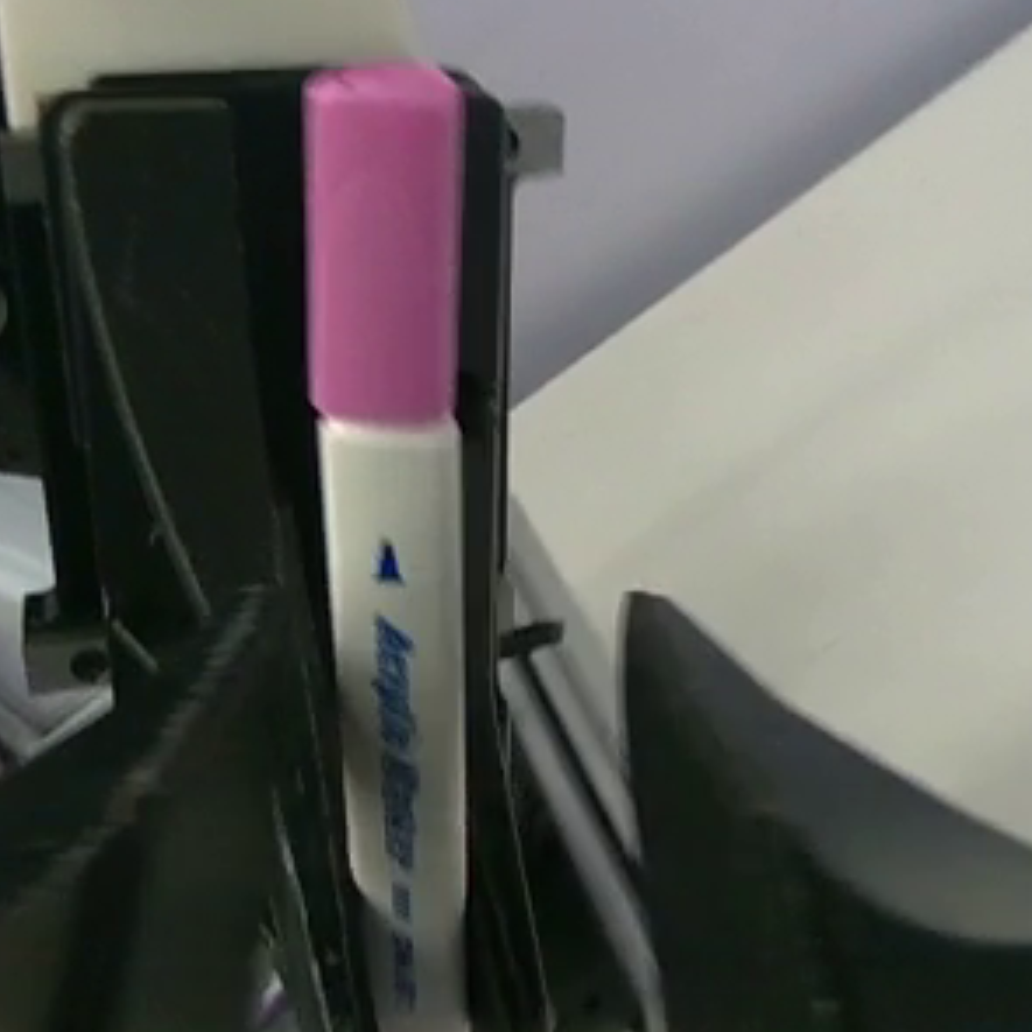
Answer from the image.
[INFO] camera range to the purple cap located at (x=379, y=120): 4 inches
